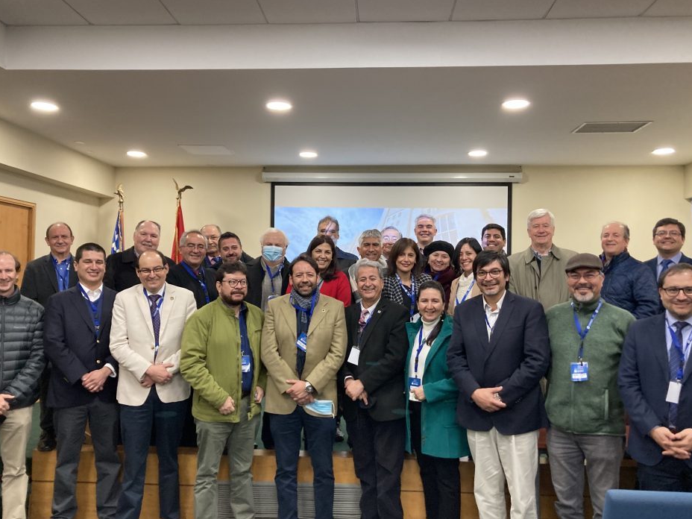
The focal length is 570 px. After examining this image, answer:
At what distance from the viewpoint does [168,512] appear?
10.5ft

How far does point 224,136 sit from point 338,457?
14.5 ft

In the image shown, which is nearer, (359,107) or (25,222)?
(359,107)

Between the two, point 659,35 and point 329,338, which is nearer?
point 329,338

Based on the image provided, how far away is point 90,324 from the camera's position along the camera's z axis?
10.3ft

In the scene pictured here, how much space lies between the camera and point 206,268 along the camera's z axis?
4.13 meters

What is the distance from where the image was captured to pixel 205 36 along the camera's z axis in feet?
14.1

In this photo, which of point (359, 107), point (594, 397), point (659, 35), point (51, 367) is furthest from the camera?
point (359, 107)

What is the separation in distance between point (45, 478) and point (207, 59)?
307 centimetres

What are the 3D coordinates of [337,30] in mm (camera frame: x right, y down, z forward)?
(-64, -1718, 4242)

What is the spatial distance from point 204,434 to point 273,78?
281 cm

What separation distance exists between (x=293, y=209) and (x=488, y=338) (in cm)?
615

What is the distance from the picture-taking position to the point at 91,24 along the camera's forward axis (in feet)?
14.0

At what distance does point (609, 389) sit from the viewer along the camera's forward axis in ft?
8.84

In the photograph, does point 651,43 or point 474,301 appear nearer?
point 474,301

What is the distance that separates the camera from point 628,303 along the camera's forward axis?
136 inches

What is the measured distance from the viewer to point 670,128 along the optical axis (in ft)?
20.1

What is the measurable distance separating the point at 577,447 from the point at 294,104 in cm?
382

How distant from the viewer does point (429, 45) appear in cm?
422

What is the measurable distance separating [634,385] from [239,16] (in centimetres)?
346

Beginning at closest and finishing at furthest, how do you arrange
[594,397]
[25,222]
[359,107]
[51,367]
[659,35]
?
[594,397], [51,367], [659,35], [359,107], [25,222]

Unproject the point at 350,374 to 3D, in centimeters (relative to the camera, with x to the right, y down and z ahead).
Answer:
(2, 64, 316)

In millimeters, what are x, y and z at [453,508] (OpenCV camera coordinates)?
(582, 1347, 3063)
